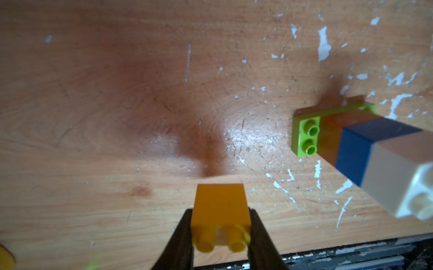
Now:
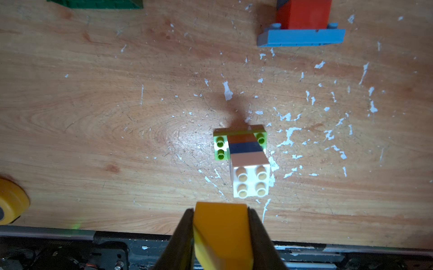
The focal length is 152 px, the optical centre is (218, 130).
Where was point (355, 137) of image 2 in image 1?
out of view
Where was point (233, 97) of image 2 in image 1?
[330, 54]
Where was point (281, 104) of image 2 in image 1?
[395, 59]
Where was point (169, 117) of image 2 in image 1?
[231, 99]
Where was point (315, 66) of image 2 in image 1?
out of view
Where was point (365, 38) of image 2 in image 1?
out of view
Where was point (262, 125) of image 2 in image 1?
[363, 96]
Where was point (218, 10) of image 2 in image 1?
out of view
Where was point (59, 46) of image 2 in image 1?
out of view
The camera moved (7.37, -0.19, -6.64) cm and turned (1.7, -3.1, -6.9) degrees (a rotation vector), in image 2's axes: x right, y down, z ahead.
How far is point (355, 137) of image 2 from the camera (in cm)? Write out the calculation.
Match in image 1: out of view, so can't triangulate
Depth by eye ≈ 19.7 cm
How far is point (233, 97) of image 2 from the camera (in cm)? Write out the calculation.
Match in image 1: (330, 54)
Lens distortion: small
Corrected for the turn = (330, 54) rotated by (-1.7, 3.1, 6.9) degrees = (350, 71)
Parallax in x = 350 − 233 = 117 px
Pixels from centre = 350 − 218 = 132 px
Depth = (focal length × move right − pixels from centre × move ahead) ÷ parallax = (152 × 7.37 − 132 × (-6.64)) ÷ 117 = (1120.24 − (-876.48)) ÷ 117 = 1996.72 ÷ 117 = 17.1 cm
